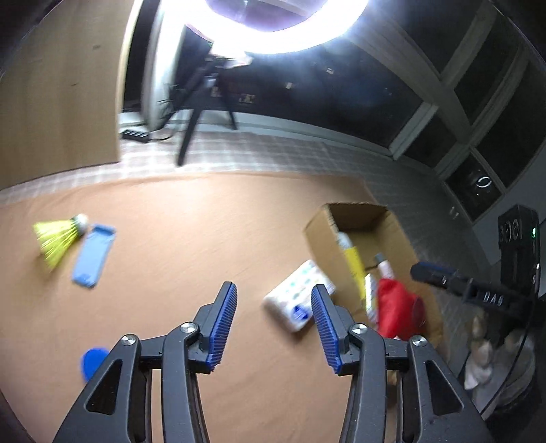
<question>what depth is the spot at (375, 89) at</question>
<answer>approx. 51.6cm</answer>
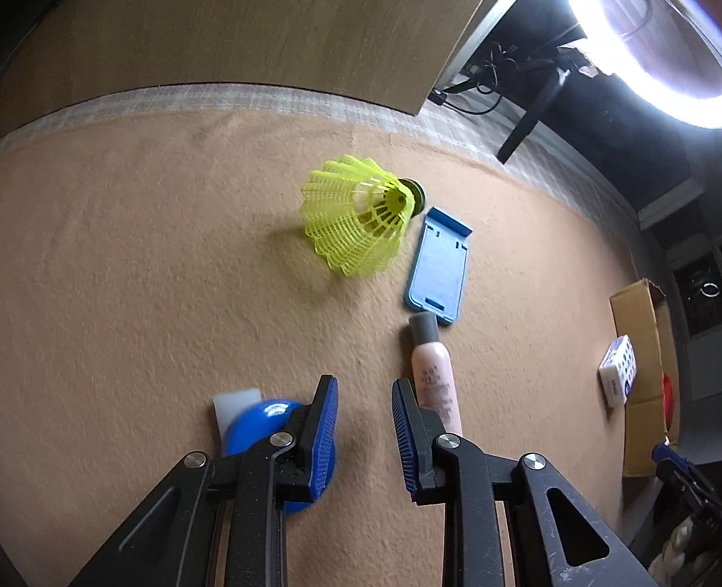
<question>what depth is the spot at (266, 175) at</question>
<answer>approx. 17.0cm</answer>
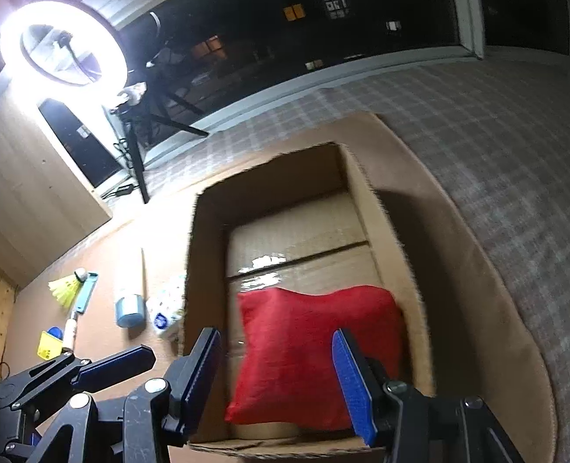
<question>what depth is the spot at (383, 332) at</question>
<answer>approx. 16.1cm</answer>
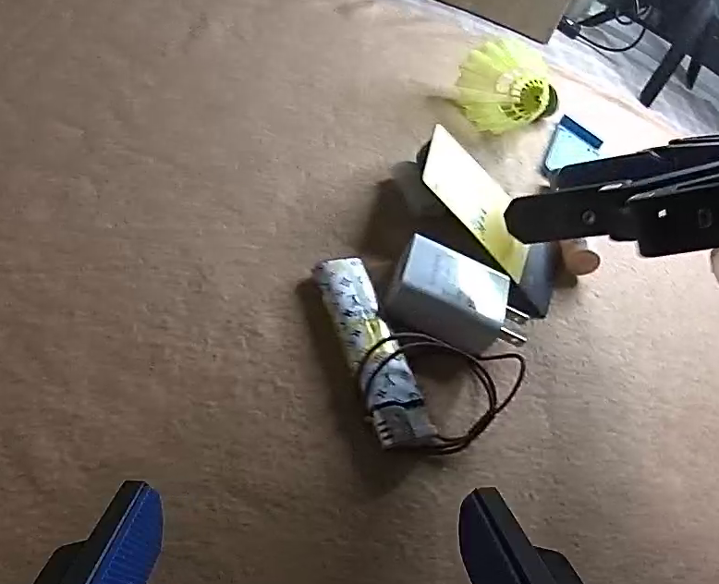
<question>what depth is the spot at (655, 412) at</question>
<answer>approx. 27.3cm</answer>
